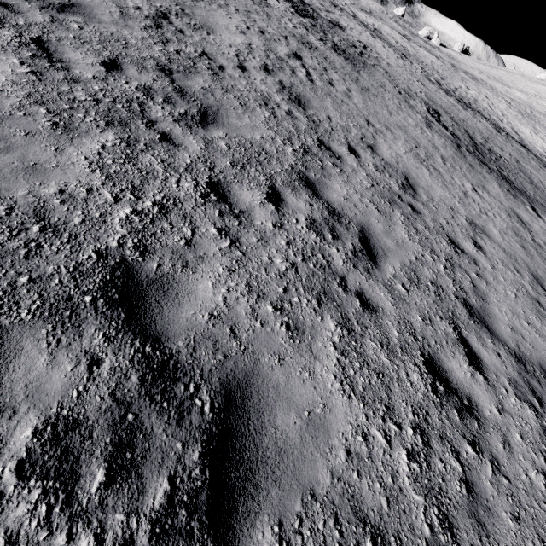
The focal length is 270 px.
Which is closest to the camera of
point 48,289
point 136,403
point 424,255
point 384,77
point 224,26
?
point 136,403

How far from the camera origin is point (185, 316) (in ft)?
9.14

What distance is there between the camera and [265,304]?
3283 millimetres

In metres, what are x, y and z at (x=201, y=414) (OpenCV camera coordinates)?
(-0.60, 1.18, 2.29)

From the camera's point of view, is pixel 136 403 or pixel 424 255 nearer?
pixel 136 403

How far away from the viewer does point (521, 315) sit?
5805mm

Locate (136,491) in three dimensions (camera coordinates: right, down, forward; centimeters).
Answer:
(-92, 147, 183)

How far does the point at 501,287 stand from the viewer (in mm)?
6211

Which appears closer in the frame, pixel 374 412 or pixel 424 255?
pixel 374 412

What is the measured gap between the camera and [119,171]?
365 cm

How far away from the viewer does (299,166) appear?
5836 mm

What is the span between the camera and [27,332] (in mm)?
2127

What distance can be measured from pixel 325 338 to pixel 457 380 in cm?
213

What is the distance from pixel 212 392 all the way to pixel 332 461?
1280mm

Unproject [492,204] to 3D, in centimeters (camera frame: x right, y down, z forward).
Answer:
(796, -249, 989)

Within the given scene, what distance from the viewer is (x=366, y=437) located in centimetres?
279

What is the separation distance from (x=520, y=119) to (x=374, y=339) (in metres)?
47.5

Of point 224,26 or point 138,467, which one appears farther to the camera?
point 224,26

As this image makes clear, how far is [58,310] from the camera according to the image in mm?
2318

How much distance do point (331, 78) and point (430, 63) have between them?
37081 millimetres

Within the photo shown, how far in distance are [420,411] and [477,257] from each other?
16.8 ft

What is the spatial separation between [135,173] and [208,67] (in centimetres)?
516

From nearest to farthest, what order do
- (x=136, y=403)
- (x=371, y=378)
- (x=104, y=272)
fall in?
(x=136, y=403) → (x=104, y=272) → (x=371, y=378)
